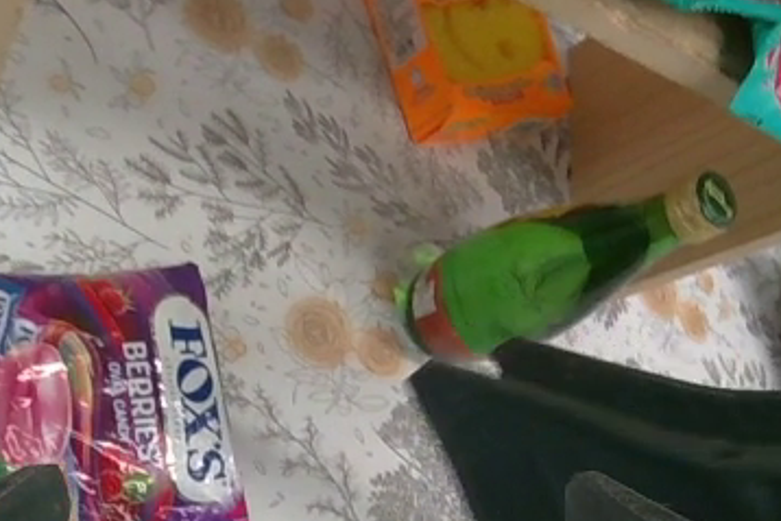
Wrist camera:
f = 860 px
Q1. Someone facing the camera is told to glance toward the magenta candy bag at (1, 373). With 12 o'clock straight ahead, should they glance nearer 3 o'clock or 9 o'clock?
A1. 3 o'clock

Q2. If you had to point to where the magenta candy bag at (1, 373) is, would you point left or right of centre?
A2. left

